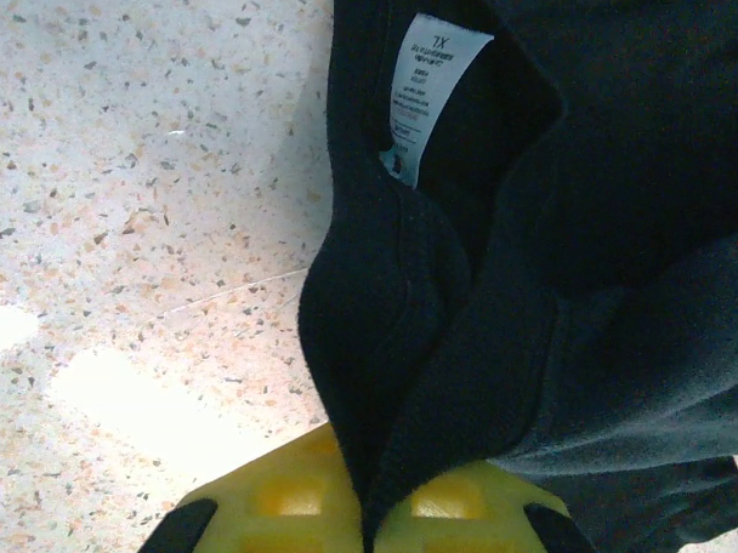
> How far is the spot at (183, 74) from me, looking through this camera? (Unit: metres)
0.14 metres
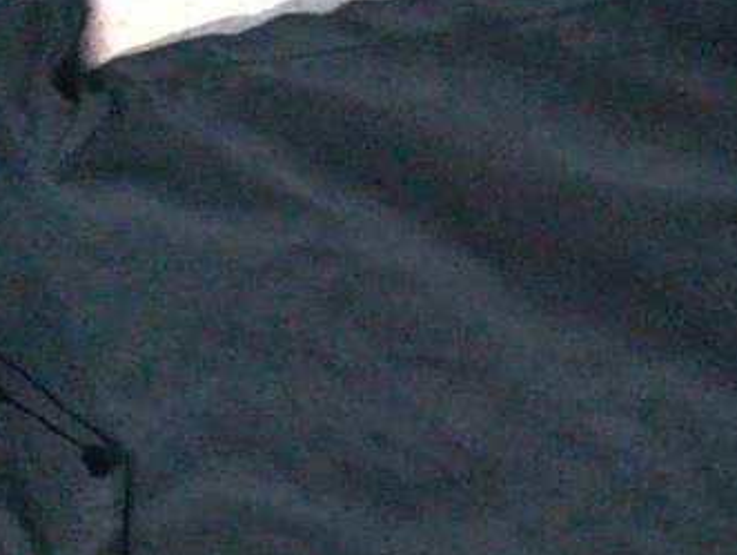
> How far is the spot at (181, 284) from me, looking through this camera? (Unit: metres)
0.35 metres
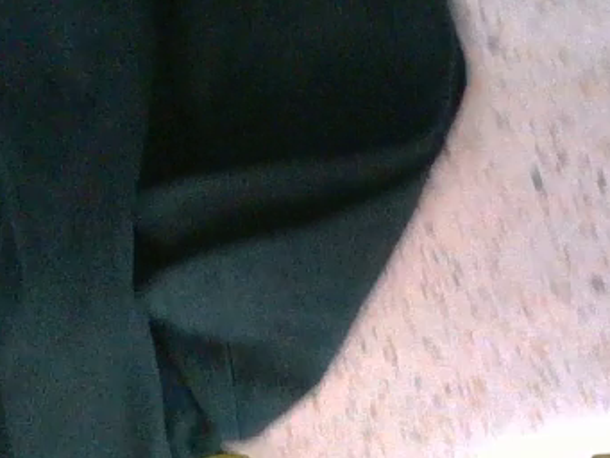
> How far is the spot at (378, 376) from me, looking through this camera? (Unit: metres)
0.22 metres
